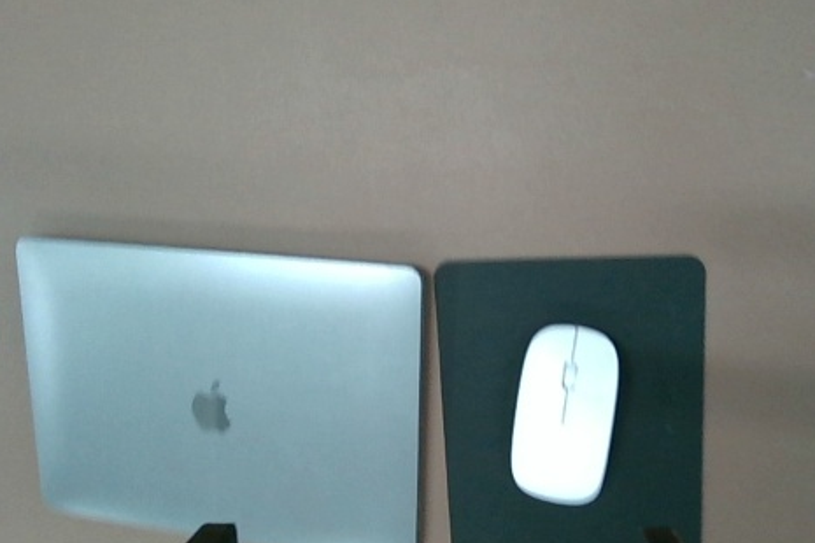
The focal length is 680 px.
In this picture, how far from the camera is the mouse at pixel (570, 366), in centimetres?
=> 40.3 cm
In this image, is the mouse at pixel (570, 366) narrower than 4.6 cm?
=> no
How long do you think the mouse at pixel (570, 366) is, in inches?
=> 4.4 in
